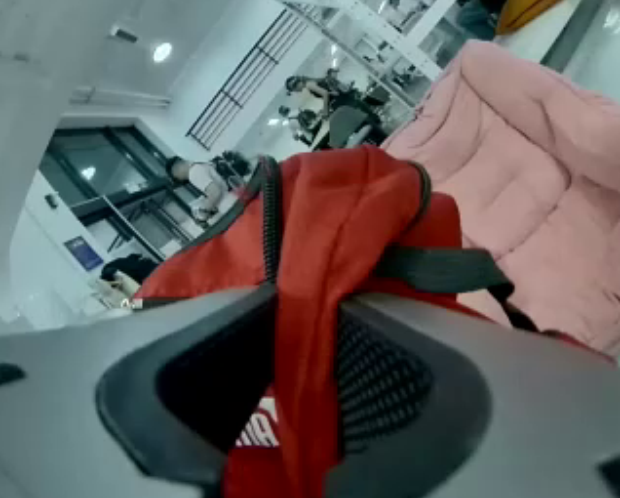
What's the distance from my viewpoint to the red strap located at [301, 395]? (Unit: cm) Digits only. 11.1
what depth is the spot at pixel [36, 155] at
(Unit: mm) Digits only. 1753
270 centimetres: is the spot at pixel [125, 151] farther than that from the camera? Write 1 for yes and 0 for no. 1
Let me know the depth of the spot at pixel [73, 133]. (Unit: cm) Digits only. 415.6
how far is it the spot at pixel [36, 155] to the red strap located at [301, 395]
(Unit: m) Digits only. 2.832
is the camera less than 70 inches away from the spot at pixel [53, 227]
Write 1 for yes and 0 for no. 0
